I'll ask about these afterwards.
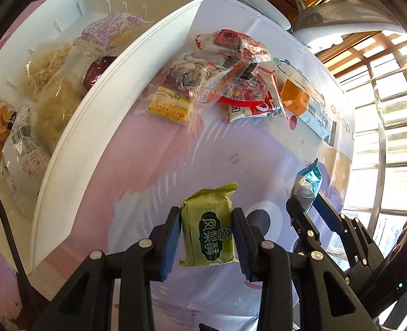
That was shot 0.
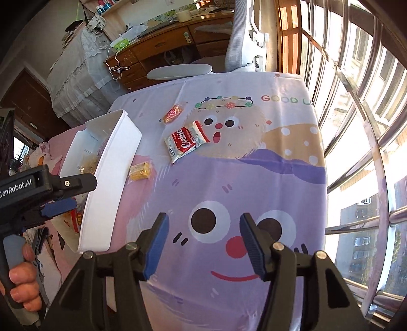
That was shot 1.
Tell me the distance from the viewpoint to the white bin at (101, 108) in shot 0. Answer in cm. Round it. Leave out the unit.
10
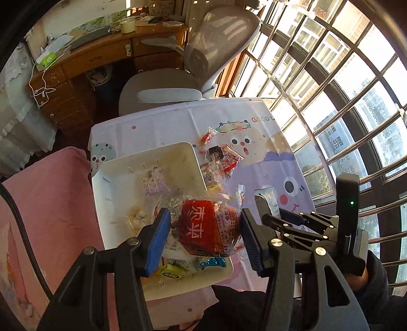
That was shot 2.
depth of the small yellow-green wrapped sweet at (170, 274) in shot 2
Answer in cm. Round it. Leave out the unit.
31
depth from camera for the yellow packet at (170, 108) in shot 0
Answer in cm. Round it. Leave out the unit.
16
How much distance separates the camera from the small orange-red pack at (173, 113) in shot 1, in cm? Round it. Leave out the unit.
33
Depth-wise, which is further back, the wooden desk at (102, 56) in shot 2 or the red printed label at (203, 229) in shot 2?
wooden desk
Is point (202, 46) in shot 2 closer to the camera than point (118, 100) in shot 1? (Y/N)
N
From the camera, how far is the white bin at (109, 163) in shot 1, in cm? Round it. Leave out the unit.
27
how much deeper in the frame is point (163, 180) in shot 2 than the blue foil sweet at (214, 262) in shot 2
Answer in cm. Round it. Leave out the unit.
5
